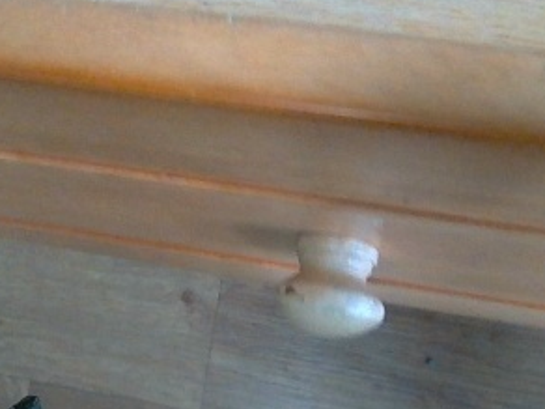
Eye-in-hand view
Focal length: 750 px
When the spot at 99,329 and the open top drawer seen at 275,129 are compared by distance to the camera, the closer is the open top drawer seen at 275,129.
The spot at 342,34 and the spot at 432,286 differ in depth, and the closer of them is the spot at 342,34.
In the real scene, the spot at 99,329 and the open top drawer seen at 275,129 are separated by 426 millimeters, point to point.
From the lens, the spot at 348,363 is about 483 millimeters away.
The range offset of the spot at 36,305 beyond the spot at 165,103 is 410 millimeters.
In camera coordinates, the spot at 211,32 has a depth of 107 millimeters.
